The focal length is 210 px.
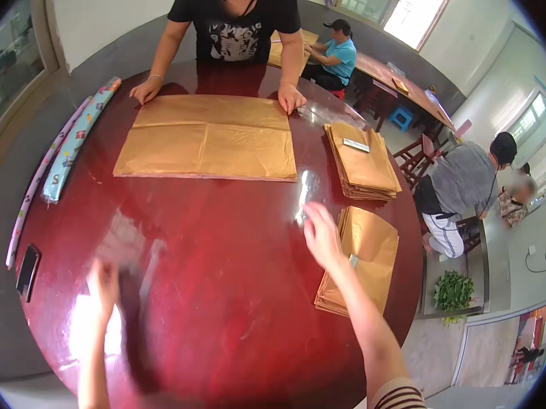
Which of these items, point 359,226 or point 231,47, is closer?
point 359,226

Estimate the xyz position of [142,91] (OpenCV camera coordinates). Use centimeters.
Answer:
(-44.6, -39.5, 54.8)

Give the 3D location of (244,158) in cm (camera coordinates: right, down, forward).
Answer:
(-7.4, -12.1, 54.1)

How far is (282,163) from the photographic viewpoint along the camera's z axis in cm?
56.3

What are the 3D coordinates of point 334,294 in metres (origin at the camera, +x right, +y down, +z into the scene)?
(0.136, 0.197, 0.418)

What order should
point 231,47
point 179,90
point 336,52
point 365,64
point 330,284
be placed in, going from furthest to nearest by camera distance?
point 365,64, point 336,52, point 179,90, point 231,47, point 330,284

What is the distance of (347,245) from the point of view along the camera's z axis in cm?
49.1

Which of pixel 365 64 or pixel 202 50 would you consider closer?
pixel 202 50

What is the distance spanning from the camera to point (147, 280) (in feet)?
1.19

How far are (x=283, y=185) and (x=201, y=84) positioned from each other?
0.70 m

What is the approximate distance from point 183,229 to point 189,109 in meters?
0.39

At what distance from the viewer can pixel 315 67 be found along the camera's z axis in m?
2.03

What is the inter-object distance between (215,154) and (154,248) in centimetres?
28.2

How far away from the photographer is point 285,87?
665 mm

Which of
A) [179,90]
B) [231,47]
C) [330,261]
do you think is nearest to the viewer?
[330,261]

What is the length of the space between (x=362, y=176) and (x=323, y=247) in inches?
10.66

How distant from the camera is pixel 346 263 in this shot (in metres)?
0.37

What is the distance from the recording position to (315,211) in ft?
1.39

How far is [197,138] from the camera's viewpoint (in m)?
0.53

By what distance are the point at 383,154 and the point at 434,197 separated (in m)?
0.65

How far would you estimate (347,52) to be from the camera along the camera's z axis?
4.989 feet

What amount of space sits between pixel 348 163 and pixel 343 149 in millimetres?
59

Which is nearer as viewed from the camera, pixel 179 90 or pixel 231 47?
pixel 231 47
